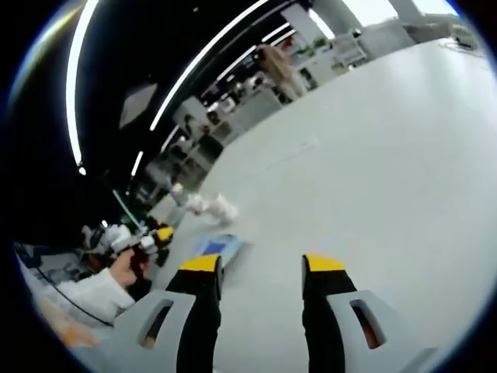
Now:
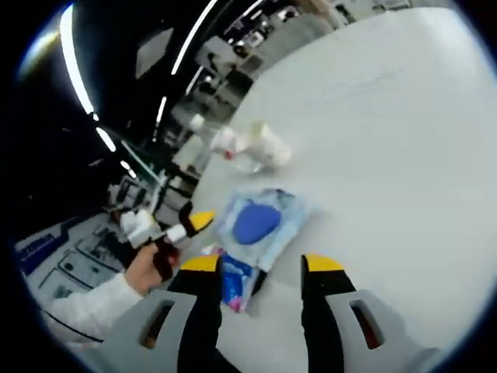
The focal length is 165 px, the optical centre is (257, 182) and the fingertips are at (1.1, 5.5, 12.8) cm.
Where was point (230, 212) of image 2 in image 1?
[198, 250]
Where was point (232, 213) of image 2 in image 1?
[199, 250]
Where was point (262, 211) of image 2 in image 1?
[219, 249]
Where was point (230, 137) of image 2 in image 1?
[198, 201]
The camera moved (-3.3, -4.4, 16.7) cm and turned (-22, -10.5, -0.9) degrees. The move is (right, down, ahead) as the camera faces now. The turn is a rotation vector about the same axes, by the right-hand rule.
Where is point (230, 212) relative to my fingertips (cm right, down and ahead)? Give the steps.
Match in image 1: (198, 250)
Lens distortion: too large to triangulate
Depth ≈ 32.5 cm
Right of the camera ≈ -5.4 cm
Down from the camera ≈ 6.1 cm
Offset = (right, down, depth) - fingertips = (-5.4, 6.1, 32.5) - (1.1, 5.5, 12.8) = (-6.5, 0.6, 19.7) cm
Between the fingers? no
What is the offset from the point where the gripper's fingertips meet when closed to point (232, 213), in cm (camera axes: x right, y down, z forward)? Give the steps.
Match in image 1: (199, 250)
Lens distortion: too large to triangulate
Depth ≈ 32.0 cm
Right of the camera ≈ -4.9 cm
Down from the camera ≈ 6.2 cm
Offset = (right, down, depth) - fingertips = (-4.9, 6.2, 32.0) - (1.1, 5.5, 12.8) = (-6.0, 0.7, 19.2) cm
Between the fingers? no
